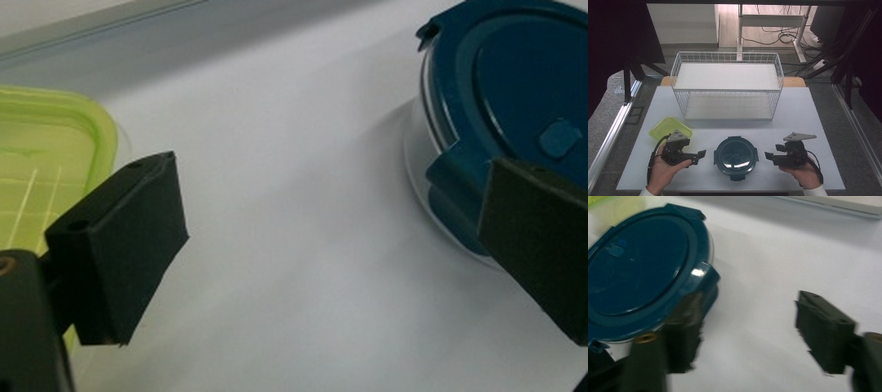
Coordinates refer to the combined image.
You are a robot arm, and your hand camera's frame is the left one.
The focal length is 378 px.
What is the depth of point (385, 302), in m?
0.18
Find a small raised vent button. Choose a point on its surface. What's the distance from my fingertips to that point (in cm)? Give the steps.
Where the fingertips would meet: pixel (324, 167), depth ≈ 10.8 cm
Small raised vent button: pixel (560, 135), depth ≈ 15.3 cm
Ahead = object depth - fingertip depth = 15.3 - 10.8 = 4.5 cm
Right of the fingertips ≈ 9.9 cm
Down from the fingertips ≈ -1.5 cm
Total distance = √(ahead² + right² + down²) = √(4.5² + 9.9² + (-1.5)²) = 11.0 cm
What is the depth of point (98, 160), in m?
0.14
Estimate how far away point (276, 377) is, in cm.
15.6
